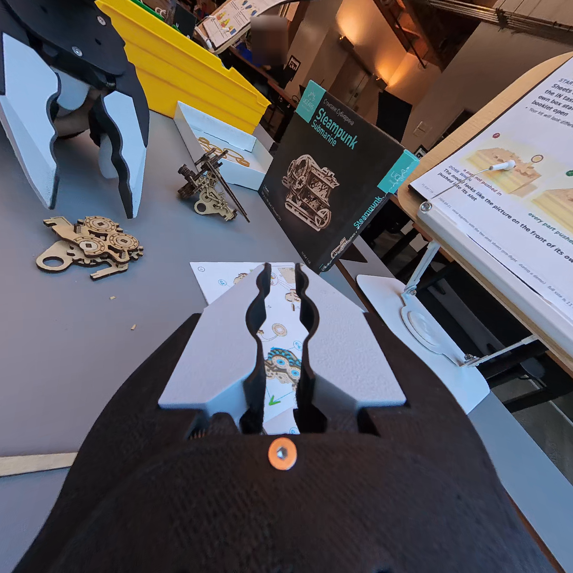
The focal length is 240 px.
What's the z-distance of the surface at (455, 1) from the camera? 363.7 centimeters.
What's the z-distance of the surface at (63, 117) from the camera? 21.1 centimeters.
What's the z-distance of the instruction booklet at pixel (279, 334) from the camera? 21.6 centimeters.
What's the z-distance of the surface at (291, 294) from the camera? 27.1 centimeters.
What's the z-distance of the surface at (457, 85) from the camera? 388.2 centimeters.
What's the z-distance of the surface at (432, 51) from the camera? 460.5 centimeters.
